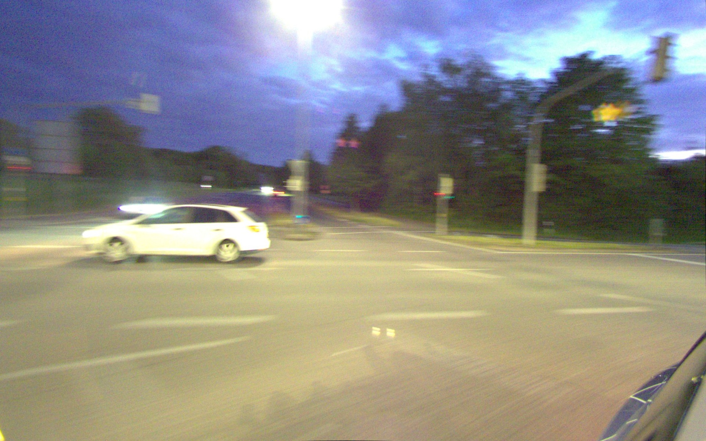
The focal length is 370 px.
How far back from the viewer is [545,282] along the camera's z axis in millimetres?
7749

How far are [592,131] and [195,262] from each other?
2754cm

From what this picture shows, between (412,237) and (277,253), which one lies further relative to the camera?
(412,237)

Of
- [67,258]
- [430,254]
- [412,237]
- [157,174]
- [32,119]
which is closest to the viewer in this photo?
[67,258]

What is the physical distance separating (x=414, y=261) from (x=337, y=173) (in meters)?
28.1

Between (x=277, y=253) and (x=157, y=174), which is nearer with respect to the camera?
(x=277, y=253)

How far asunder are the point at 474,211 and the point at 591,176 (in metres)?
8.65

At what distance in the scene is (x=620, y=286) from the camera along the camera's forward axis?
7710 mm

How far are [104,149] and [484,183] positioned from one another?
1778 inches

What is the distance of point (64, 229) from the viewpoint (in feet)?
53.4

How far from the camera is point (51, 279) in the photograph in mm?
6676

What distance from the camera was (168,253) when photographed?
8.65 m

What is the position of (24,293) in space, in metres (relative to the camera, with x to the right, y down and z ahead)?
(-4.92, 1.14, 5.55)

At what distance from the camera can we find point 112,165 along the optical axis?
42.1 metres

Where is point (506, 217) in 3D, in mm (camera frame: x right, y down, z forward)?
(12552, 74, 28910)

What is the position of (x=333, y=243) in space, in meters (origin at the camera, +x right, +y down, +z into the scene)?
(-0.60, 1.06, 14.55)

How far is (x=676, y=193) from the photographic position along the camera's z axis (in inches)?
1092

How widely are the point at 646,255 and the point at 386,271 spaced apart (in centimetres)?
1142

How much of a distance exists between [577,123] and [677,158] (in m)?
12.7

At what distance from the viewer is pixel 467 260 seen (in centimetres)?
1089

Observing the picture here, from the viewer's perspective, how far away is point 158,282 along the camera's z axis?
6.63 metres

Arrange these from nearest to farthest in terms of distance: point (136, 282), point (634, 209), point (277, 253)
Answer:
point (136, 282) < point (277, 253) < point (634, 209)
